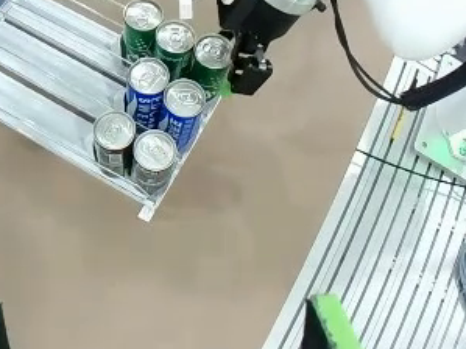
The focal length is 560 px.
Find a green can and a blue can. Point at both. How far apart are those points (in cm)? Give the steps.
Green can: at (173, 36), depth ≈ 70.4 cm
Blue can: at (148, 74), depth ≈ 68.1 cm
Difference in the image plane ≈ 5.9 cm
Depth difference = 70.4 - 68.1 = 2.3 cm
Distance = sqrt(difference in the image plane^2 + depth difference^2) = sqrt(5.9^2 + 2.3^2) = 6.3 cm
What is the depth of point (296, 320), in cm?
84.0
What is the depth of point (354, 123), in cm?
83.7
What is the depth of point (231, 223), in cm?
76.5
